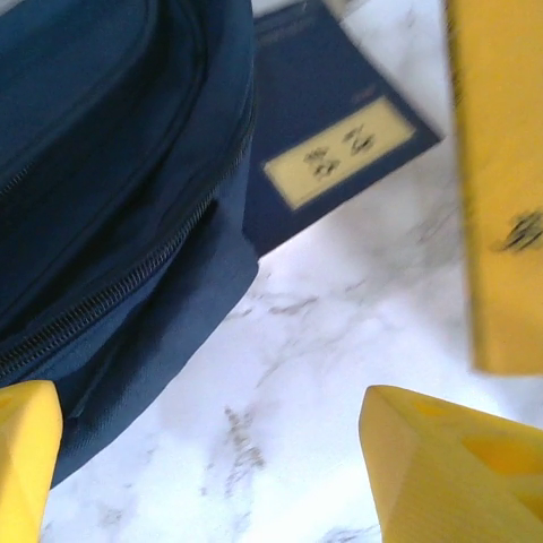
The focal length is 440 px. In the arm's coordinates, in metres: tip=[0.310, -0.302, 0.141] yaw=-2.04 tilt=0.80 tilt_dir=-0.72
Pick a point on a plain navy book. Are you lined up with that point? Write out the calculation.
Plain navy book: pixel (333, 136)
Where the gripper would land if lowered vertically: (164, 397)
Error right in the image ≈ 0.101 m
Error up in the image ≈ 0.146 m
Image right, in the arm's axes = (cos(yaw), sin(yaw)) = (cos(-2.04), sin(-2.04)) = (-0.452, -0.892)
Image up, in the arm's axes = (-sin(yaw), cos(yaw)) = (0.892, -0.452)
Move = error right × image right + error up × image up = 0.101 × (-0.452, -0.892) + 0.146 × (0.892, -0.452) = (0.085, -0.156) m
Target = tip + move = (0.310, -0.302) + (0.085, -0.156) = (0.395, -0.458) m
Length of the move = √(0.085² + (-0.156)²) = 0.178 m
Lined up (within 0.02 m)? 0.178 ≥ 0.02, so no
